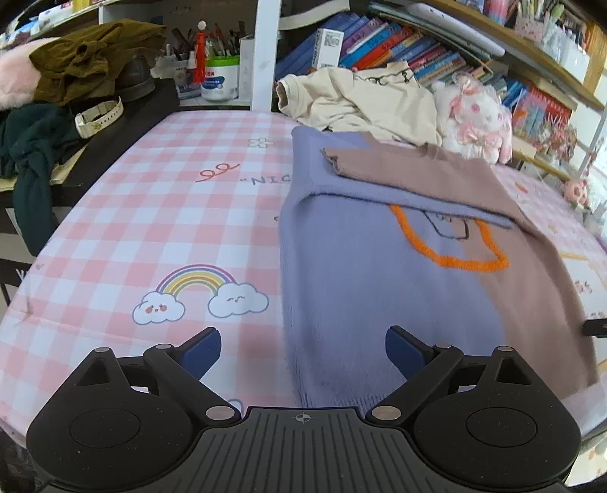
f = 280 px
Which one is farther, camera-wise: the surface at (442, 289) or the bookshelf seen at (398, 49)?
The bookshelf seen at (398, 49) is the farther one.
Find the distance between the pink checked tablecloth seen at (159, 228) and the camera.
I'd say 9.8 inches.
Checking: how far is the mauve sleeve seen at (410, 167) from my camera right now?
14.3 inches or so.
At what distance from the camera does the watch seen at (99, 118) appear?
The watch seen at (99, 118) sits about 13.3 inches away.
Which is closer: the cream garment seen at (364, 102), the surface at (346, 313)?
The surface at (346, 313), I think.
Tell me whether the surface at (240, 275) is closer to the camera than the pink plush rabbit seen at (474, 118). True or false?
true
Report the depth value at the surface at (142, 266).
About 8.4 inches from the camera.
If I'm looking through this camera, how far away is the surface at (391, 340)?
Maybe 5.0 inches.
